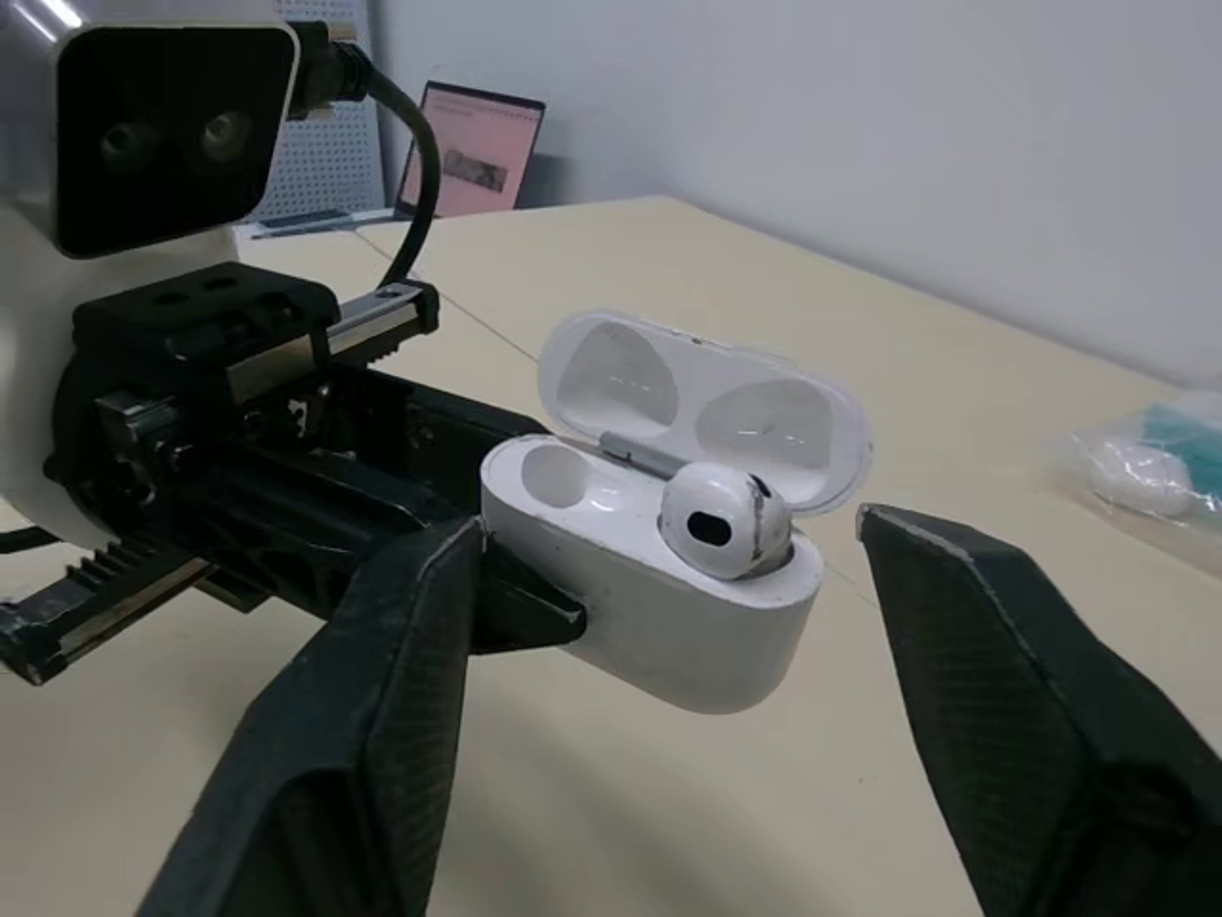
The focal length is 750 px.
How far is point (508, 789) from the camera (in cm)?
22.9
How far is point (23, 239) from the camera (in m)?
0.12
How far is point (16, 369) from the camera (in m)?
0.13
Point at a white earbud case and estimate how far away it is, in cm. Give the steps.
Pixel: (655, 400)
Edge pixels: (596, 663), (724, 346)
Apparent size = √((724 - 596)² + (663 - 346)²) = 342 px
Physical size ≈ 5.0 cm
Distance from the camera = focal length · physical size / apparent size = 750 · 5.0 / 342 = 11.0 cm
